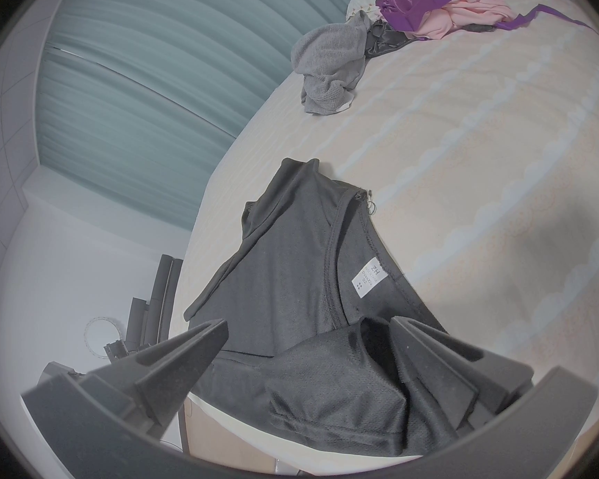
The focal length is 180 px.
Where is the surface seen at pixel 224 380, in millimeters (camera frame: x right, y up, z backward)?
(-126, -235, -240)

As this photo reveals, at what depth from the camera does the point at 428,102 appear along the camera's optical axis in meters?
0.14

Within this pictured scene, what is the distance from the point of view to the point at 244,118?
1.29 m

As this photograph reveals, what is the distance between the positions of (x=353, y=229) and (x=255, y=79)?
4.994ft

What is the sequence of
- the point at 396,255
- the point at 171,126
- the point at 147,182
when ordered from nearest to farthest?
the point at 396,255, the point at 171,126, the point at 147,182

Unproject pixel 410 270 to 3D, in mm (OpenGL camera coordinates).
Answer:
(85, -24, -123)

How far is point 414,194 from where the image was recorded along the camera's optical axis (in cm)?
13.7

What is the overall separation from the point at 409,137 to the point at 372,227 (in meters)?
0.11

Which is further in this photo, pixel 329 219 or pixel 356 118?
pixel 356 118

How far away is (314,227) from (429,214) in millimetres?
122

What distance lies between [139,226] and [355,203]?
2.75 metres

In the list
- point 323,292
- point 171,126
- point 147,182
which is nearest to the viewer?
point 323,292

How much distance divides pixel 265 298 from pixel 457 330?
0.21 m

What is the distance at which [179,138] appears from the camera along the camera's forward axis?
52.69 inches

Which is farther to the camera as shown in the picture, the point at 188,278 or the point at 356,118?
the point at 188,278

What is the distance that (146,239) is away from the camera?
190.9 centimetres

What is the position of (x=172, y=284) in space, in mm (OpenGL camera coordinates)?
(-1553, -563, -1903)

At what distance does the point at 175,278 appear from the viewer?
6.451 feet

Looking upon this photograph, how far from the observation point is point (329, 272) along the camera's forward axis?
0.17m

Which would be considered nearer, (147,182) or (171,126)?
(171,126)

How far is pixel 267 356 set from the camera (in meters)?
0.20

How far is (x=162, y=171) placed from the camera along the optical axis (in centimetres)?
159.8

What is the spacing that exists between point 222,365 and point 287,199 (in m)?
0.30
